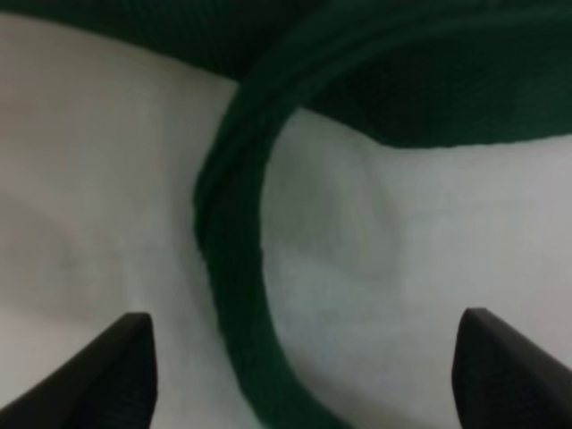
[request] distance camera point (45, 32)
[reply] 143 mm
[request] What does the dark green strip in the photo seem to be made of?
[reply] It seems to be made of woven fabric.
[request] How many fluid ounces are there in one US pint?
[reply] There are 16 US fluid ounces in one US pint.
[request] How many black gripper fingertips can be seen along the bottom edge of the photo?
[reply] Two
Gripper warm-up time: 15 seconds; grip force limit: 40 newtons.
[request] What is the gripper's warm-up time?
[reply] The gripper's warm-up time is 15 seconds.
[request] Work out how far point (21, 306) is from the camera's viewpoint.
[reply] 166 mm
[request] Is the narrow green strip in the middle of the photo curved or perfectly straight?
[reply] Curved
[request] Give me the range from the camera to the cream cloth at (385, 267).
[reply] 161 mm
